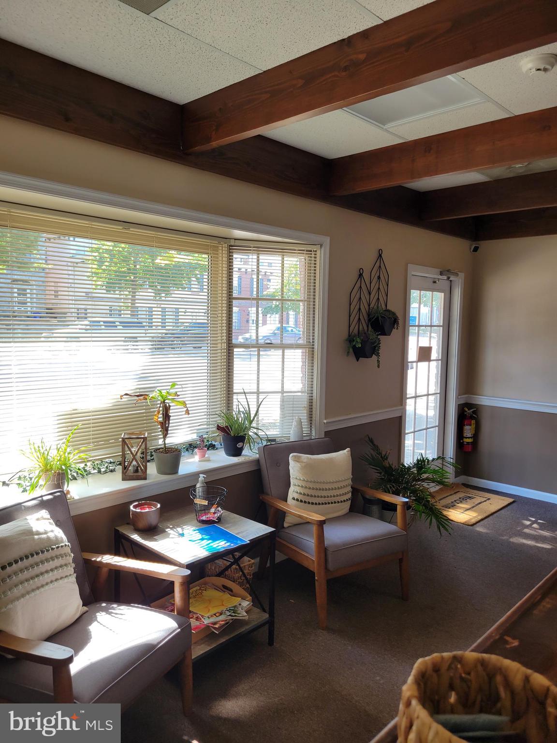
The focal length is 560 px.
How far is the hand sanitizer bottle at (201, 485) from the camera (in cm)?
293.7
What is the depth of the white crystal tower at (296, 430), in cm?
374.5
